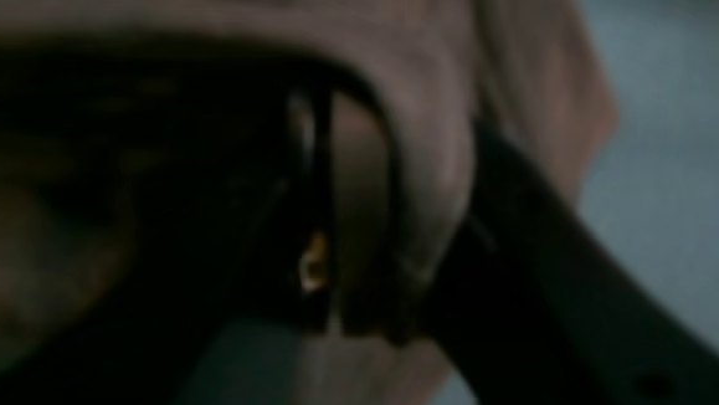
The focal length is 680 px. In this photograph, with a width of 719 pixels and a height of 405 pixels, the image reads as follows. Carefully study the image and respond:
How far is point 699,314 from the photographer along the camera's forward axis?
7.32 inches

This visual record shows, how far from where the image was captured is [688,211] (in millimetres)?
185

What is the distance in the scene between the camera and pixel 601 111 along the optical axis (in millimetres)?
182

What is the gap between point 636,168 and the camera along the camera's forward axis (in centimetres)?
18.5

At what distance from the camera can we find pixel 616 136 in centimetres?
18.5

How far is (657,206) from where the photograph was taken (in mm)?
185

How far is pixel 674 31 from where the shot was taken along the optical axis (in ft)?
0.60

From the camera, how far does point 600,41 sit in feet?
0.60
